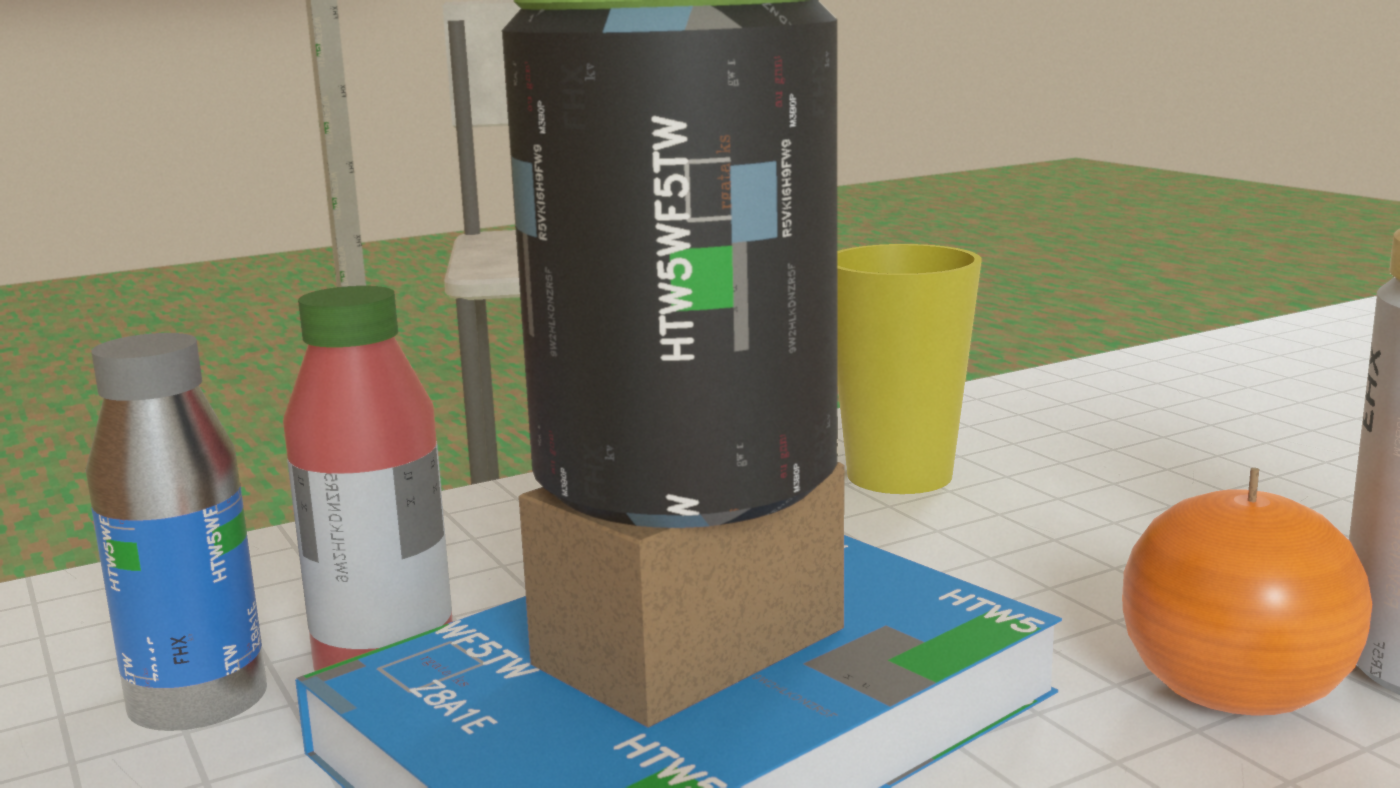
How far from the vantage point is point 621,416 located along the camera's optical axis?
14.04 inches

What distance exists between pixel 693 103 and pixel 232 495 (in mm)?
202

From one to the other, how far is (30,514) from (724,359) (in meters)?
2.437

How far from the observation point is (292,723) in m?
0.437

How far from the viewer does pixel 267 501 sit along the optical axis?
2.491 meters

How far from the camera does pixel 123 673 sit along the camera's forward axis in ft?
1.432

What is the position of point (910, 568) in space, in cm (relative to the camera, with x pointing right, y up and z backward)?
(7.2, -5.9, -47.3)

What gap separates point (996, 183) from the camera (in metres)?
5.824

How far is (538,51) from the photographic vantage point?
34.1 cm

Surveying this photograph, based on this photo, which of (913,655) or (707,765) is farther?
(913,655)

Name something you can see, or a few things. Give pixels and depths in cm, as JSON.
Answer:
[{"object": "box", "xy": [678, 598], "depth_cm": 37.5}, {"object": "cup", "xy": [903, 361], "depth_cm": 58.7}]

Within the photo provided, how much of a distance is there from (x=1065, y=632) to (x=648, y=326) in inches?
8.54

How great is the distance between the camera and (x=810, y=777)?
0.371 meters

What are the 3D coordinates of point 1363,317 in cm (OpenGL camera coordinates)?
(42.2, 4.9, -88.2)

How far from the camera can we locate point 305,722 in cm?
41.5

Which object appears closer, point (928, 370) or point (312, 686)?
point (312, 686)

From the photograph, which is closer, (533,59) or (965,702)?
(533,59)

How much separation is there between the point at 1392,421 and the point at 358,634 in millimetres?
327
